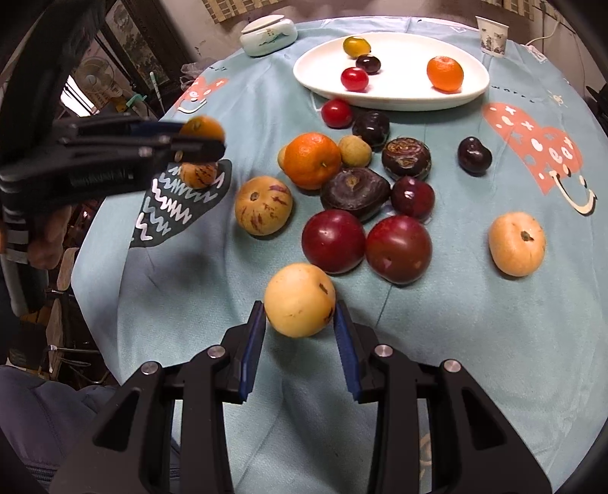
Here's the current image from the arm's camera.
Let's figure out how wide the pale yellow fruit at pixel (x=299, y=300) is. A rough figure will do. 0.04 metres
